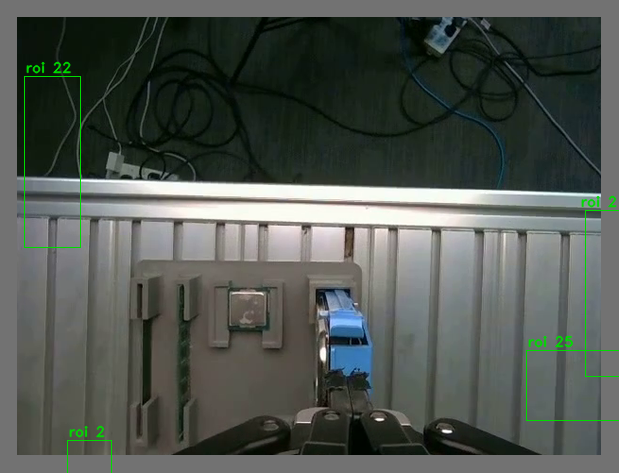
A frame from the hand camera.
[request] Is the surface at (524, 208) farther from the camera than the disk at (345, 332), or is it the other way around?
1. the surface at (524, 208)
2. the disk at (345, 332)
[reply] 1
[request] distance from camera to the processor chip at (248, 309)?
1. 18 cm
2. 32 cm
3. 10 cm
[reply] 2
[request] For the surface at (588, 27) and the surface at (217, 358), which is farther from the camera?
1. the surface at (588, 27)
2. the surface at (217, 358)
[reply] 1
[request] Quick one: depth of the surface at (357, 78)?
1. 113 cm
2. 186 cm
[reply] 1
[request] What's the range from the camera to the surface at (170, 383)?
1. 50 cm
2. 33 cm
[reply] 2
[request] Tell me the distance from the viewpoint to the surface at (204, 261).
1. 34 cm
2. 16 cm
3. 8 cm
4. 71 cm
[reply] 1
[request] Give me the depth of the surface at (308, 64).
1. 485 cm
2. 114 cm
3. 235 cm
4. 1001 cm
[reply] 2
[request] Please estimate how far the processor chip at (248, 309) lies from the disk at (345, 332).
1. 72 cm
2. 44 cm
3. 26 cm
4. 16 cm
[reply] 4
